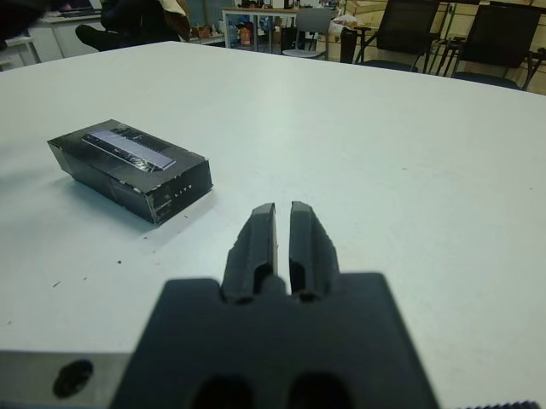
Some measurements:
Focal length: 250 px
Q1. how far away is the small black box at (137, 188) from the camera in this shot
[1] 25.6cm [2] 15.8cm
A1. 2

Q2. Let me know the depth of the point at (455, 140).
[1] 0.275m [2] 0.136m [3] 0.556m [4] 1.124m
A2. 1

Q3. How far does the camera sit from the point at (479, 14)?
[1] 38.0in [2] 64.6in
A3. 2

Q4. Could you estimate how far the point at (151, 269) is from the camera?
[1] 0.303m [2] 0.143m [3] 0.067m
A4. 2

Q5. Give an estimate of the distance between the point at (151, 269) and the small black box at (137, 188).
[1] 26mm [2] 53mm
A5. 2

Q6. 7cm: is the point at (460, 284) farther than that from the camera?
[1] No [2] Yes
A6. 2

